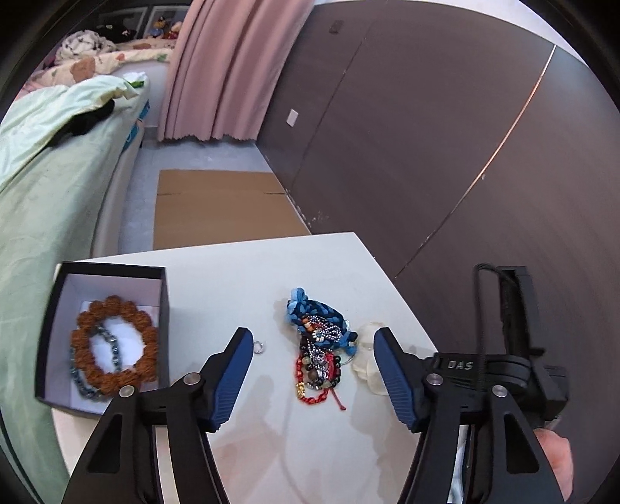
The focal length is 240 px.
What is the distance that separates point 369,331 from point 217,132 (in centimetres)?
156.0

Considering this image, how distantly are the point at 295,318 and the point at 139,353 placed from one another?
0.15m

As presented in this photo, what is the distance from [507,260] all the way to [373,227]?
464mm

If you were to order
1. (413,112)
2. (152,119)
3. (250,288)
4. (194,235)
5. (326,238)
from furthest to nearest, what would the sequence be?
(152,119) → (194,235) → (413,112) → (326,238) → (250,288)

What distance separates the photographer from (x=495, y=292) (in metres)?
0.47

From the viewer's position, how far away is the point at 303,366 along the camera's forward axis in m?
0.22

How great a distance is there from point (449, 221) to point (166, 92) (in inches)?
59.77

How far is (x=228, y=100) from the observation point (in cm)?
112.9

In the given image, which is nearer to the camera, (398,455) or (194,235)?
(398,455)

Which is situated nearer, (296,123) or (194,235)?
(194,235)

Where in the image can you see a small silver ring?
(259,347)

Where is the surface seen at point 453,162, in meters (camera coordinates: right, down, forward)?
(0.388, -0.294, 0.525)

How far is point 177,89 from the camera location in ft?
2.97

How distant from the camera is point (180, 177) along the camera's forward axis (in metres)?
1.02

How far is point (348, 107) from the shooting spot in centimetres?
80.0

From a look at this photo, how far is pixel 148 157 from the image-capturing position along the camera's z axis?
1.03 meters

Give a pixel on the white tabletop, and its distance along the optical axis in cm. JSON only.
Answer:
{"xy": [240, 278], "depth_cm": 25.6}

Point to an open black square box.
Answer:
(46, 330)

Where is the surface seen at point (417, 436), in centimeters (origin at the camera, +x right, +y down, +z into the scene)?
(11.9, 18.6, 20.0)

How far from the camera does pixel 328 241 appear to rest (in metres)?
0.35
